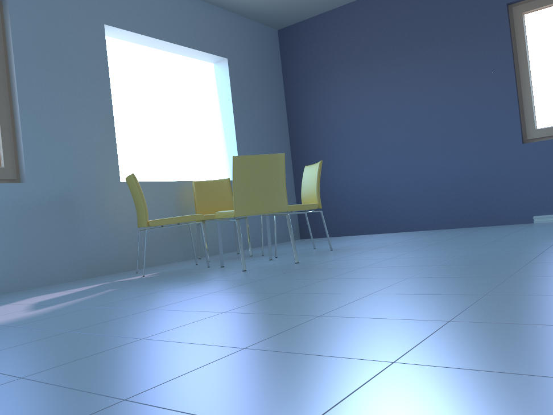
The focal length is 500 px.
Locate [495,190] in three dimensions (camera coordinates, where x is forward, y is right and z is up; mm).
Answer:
(4668, 2023, 157)

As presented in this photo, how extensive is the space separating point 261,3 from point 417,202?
2.59 m

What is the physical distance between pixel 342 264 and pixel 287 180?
10.2 feet

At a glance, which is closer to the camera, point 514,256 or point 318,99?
point 514,256

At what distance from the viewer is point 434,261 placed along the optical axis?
2553mm

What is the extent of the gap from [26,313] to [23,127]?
167cm

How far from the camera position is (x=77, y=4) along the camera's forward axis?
12.6 ft

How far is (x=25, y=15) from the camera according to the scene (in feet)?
11.5

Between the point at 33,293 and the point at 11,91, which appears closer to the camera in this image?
the point at 33,293

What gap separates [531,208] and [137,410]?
441 cm

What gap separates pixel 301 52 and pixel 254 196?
3236 millimetres

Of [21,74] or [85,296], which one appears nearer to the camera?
[85,296]

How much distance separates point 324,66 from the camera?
223 inches

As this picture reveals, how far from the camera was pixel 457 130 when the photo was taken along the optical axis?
15.9ft

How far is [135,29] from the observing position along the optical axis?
4274 mm

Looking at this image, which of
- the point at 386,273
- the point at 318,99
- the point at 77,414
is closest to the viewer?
the point at 77,414

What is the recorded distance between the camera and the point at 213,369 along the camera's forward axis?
1082mm

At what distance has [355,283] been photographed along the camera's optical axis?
2.10m

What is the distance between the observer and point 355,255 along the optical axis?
10.8ft

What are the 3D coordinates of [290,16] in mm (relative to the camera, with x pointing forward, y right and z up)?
(5645, 156, 2128)

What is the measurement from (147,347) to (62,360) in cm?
21

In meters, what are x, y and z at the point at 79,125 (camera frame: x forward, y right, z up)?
(3.76, -1.47, 0.61)

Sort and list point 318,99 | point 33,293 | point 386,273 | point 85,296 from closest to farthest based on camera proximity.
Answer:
point 386,273 < point 85,296 < point 33,293 < point 318,99
